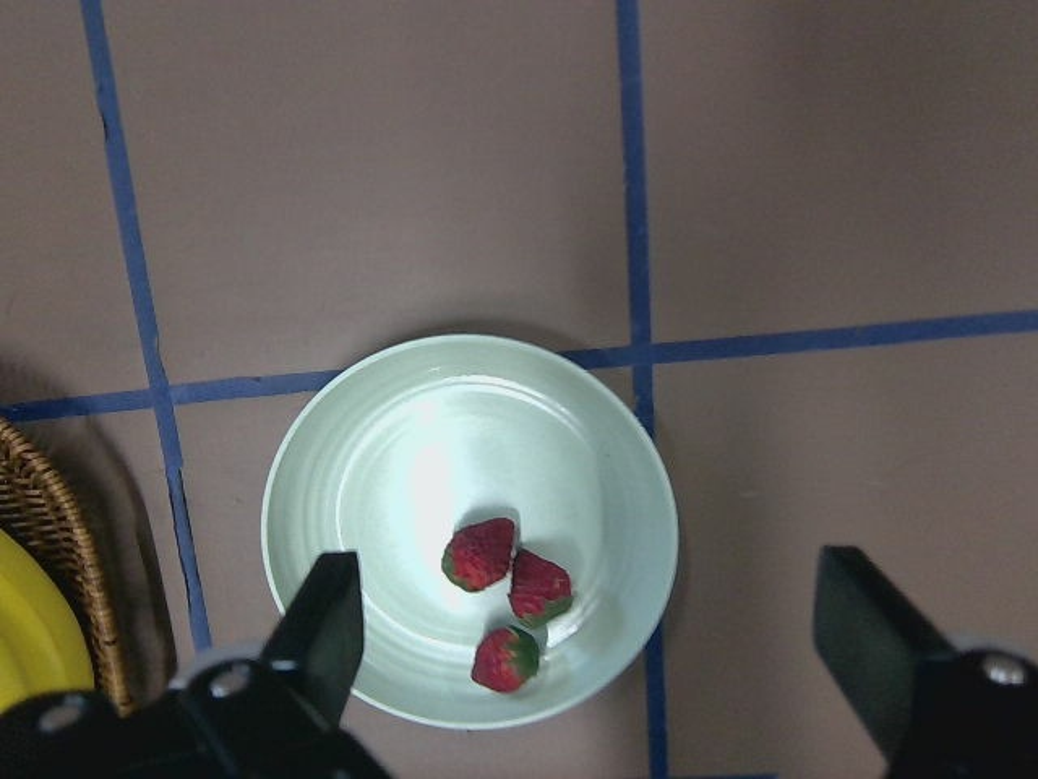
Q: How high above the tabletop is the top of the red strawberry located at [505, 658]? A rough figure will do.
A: roughly 34 millimetres
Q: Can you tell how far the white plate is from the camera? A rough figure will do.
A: roughly 366 millimetres
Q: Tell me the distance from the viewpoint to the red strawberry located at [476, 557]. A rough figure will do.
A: roughly 351 millimetres
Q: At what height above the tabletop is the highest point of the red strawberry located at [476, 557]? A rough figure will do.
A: roughly 33 millimetres
